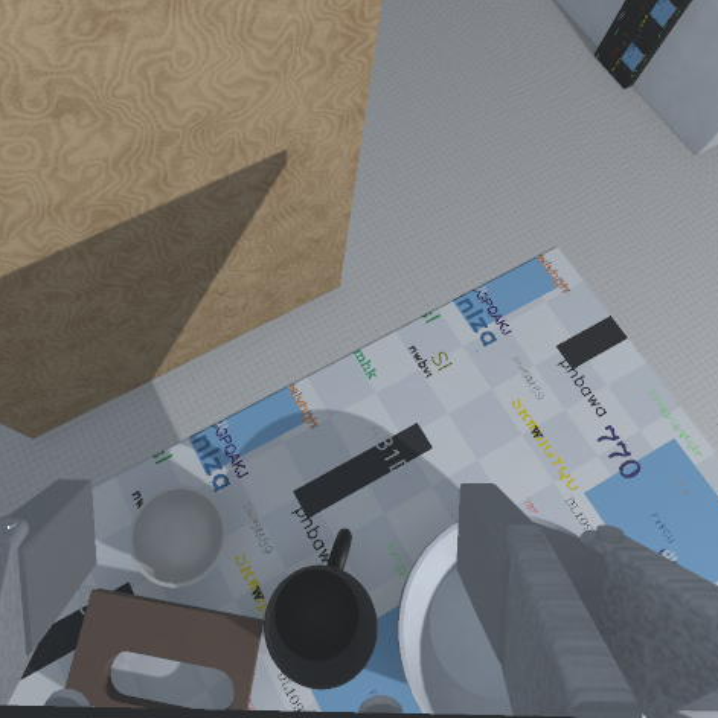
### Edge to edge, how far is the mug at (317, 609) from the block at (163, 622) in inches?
approx. 0.3 inches

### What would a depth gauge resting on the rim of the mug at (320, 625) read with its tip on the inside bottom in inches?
approx. 3.7 inches

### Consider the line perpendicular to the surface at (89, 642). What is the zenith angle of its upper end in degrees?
approx. 0°

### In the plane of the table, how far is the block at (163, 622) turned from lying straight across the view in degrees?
approx. 8°

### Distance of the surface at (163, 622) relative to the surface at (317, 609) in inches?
approx. 4.8 inches

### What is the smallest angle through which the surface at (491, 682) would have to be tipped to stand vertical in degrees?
approx. 90°

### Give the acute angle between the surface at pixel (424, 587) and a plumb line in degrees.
approx. 39°

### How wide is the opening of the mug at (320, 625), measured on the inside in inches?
approx. 2.8 inches

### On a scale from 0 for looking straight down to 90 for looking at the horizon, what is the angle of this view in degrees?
approx. 19°

